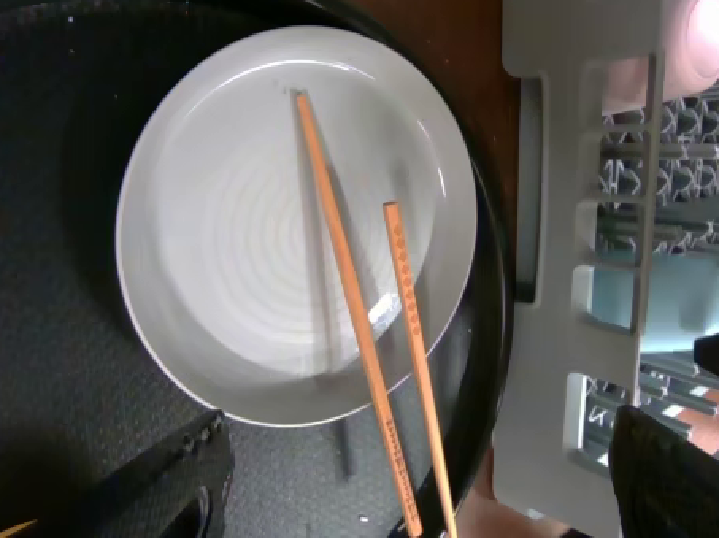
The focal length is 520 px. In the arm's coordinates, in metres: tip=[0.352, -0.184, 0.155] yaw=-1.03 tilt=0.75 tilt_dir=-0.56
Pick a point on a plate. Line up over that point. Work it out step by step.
Plate: pixel (230, 289)
Where the gripper would land: (177, 287)
Error right in the picture ≈ 0.023 m
Error up in the picture ≈ -0.004 m
Picture right, in the arm's axes = (cos(yaw), sin(yaw)) = (cos(-1.03), sin(-1.03)) = (0.515, -0.857)
Picture up, in the arm's axes = (-sin(yaw), cos(yaw)) = (0.857, 0.515)
Move = error right * picture right + error up * picture up = 0.023 * (0.515, -0.857) + (-0.004) * (0.857, 0.515) = (0.008, -0.022) m
New position = tip + move = (0.352, -0.184) + (0.008, -0.022) = (0.360, -0.206) m
Distance to move = sqrt(0.008^2 + (-0.022)^2) = 0.023 m
Lined up already (within 0.02 m)? 0.023 >= 0.02, so no
